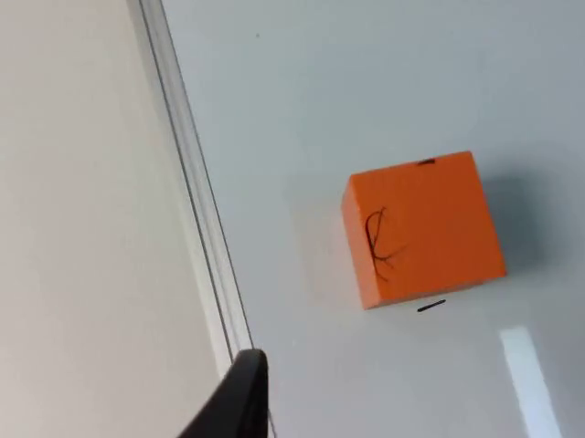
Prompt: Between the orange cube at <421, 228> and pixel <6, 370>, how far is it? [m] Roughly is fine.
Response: roughly 0.19 m

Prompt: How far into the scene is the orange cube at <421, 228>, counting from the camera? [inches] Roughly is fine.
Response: Approximately 9 in.

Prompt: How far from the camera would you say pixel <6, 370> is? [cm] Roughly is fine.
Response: 25 cm from the camera.

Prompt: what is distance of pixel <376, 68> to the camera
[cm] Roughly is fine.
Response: The depth is 29 cm.

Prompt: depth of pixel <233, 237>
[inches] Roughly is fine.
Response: That's 11 in.

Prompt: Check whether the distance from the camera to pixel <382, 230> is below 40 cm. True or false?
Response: true

